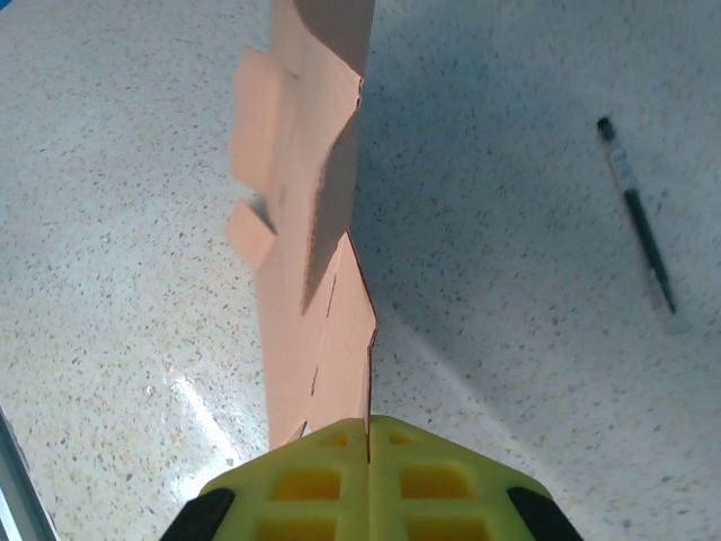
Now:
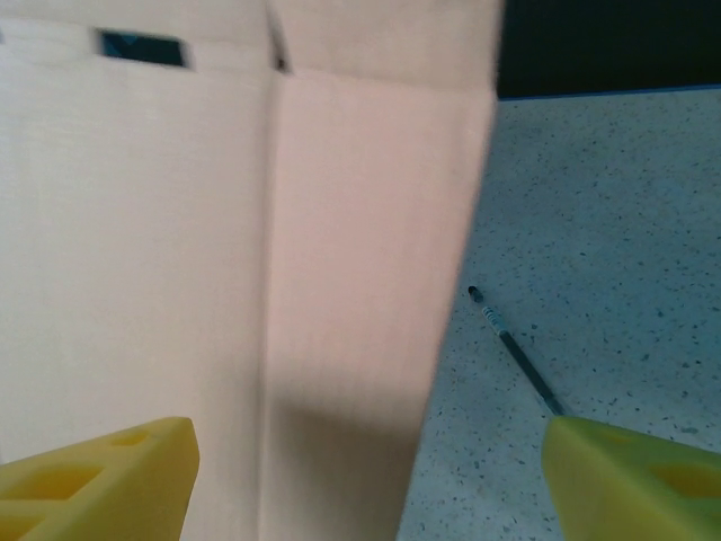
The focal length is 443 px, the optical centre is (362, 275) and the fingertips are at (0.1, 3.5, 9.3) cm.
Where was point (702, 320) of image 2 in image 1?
out of view
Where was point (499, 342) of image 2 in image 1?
[619, 197]
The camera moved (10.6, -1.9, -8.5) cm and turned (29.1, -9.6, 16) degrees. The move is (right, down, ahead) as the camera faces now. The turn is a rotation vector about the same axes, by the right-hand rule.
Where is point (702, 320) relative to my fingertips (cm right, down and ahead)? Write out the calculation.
Same point in image 1: out of view, so can't triangulate
Depth by eye ≈ 26.6 cm
Right of the camera ≈ 20.7 cm
Down from the camera ≈ 2.8 cm
Offset = (right, down, depth) - fingertips = (20.7, 2.8, 26.6) - (0.1, 3.5, 9.3) = (20.6, -0.7, 17.3) cm
Between the fingers? no
